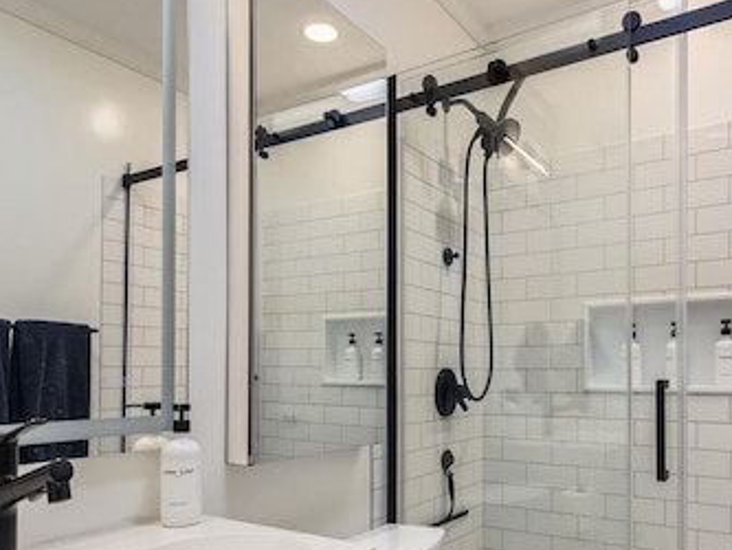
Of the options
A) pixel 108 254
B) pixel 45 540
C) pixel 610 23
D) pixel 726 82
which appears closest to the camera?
pixel 45 540

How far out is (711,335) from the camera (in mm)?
2111

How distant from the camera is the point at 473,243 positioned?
2.10 metres

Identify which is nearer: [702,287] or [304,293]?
[304,293]

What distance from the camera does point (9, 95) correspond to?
3.72 feet

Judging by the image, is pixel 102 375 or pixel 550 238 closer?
pixel 102 375

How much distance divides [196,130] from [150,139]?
0.39 ft

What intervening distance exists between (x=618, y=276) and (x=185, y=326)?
125 cm

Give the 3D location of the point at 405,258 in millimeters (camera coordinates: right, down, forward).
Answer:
(134, -43, 2011)

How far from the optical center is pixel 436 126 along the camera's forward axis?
2.09m

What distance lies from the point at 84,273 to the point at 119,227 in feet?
0.37

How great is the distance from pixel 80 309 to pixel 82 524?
1.28 ft

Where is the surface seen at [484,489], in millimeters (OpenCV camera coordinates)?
(412, 744, 2015)

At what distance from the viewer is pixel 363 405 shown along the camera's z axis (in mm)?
1769

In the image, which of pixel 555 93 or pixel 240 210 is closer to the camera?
pixel 240 210

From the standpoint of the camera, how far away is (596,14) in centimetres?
186

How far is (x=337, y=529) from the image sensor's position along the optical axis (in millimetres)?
1613

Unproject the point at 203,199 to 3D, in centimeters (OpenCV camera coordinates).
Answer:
(-35, -15, 138)

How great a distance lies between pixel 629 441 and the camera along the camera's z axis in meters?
1.76

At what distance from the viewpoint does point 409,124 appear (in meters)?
2.08

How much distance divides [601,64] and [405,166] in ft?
2.14

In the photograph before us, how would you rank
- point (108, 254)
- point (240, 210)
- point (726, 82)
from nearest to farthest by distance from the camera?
point (108, 254) < point (240, 210) < point (726, 82)

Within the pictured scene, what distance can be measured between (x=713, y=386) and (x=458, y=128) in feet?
4.13
